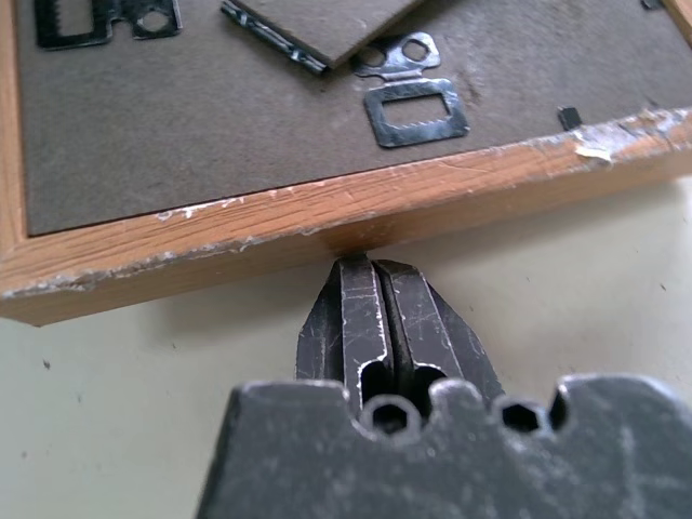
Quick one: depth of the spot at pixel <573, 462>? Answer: Roughly 4 centimeters.
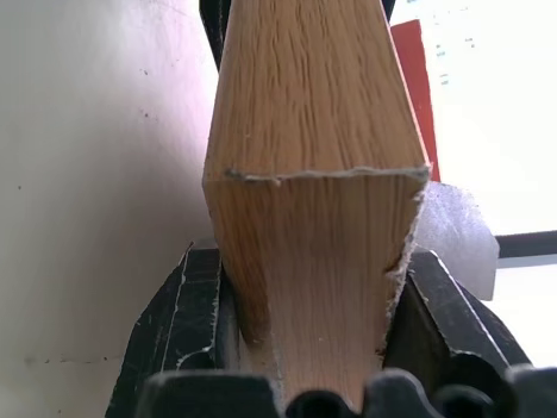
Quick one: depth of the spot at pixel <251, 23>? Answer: Roughly 8 centimeters.
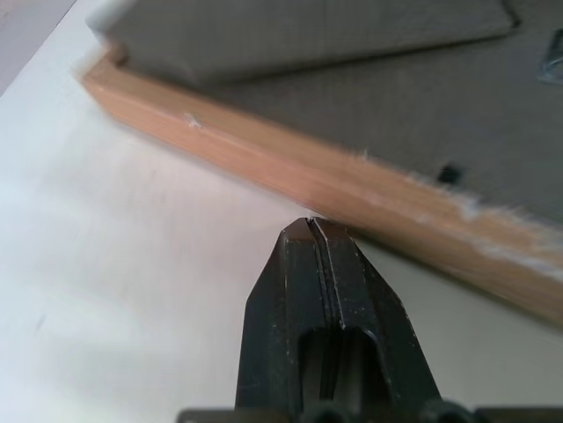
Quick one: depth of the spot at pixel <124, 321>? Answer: Roughly 10 centimeters.
